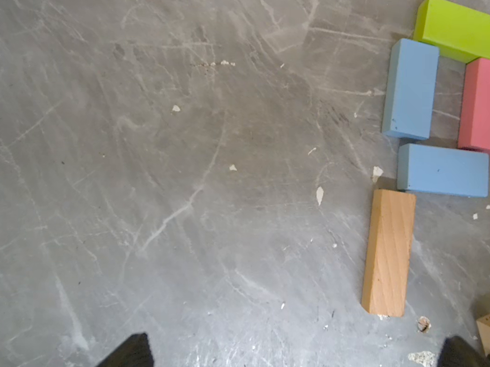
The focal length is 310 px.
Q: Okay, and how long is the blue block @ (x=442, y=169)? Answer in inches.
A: It's 2.5 inches long.
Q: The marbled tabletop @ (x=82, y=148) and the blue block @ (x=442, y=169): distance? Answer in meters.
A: 0.230 meters or so.
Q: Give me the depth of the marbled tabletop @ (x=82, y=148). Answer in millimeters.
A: Estimated at 190 millimeters.
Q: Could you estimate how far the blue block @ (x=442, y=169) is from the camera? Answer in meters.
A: 0.212 meters, roughly.
